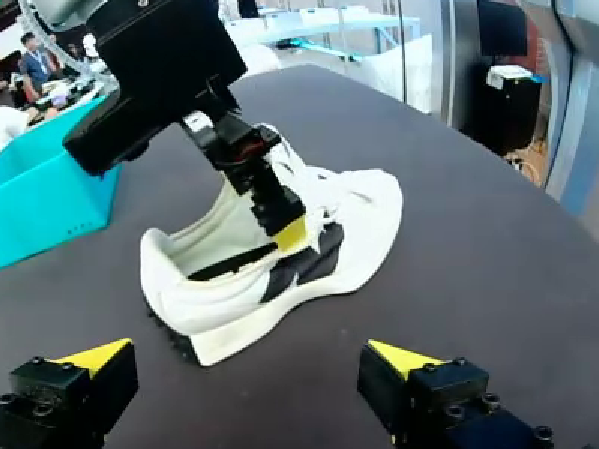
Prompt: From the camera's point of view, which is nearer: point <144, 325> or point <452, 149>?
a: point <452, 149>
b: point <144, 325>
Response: b

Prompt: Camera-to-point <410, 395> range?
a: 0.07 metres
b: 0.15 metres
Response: a

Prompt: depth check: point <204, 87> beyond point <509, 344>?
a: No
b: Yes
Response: a

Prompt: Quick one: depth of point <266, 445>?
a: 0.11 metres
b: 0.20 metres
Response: b

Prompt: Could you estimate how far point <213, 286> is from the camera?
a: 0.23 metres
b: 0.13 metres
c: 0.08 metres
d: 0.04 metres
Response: a

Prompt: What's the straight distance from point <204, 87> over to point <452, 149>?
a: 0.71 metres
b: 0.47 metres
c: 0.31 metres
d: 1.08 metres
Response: b

